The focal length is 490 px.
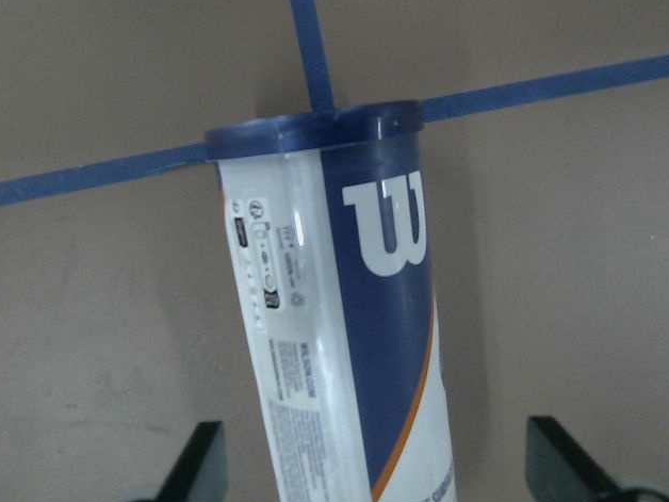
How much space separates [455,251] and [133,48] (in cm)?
16.0

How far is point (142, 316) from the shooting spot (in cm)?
22.3

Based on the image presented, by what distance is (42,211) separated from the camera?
0.21m

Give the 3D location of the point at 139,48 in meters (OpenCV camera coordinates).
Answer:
(-0.078, -0.081, 0.198)

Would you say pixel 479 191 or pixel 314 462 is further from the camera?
pixel 479 191

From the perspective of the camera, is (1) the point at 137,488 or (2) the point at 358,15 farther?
(1) the point at 137,488

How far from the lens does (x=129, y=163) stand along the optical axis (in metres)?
0.21

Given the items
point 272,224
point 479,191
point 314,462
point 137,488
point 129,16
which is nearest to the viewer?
point 272,224

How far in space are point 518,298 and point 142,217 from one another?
17.4cm

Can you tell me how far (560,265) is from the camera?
231 millimetres

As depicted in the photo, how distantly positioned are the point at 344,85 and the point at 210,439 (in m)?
0.14

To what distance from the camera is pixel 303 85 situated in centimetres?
20.5

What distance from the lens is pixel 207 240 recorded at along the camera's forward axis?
0.712 ft

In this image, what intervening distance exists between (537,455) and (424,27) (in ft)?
0.54

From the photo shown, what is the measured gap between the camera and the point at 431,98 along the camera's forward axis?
21.0 cm

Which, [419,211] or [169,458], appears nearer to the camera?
[419,211]

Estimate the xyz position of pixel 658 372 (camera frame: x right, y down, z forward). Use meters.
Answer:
(0.163, 0.061, 0.247)

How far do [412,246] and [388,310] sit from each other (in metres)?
0.02

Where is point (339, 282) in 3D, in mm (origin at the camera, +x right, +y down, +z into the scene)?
(1, 10, 149)

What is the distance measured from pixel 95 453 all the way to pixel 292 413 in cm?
12.8

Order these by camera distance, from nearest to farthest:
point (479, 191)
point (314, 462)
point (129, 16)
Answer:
point (314, 462), point (129, 16), point (479, 191)

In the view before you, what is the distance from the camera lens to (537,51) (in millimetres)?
208

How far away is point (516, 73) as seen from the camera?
0.21 meters
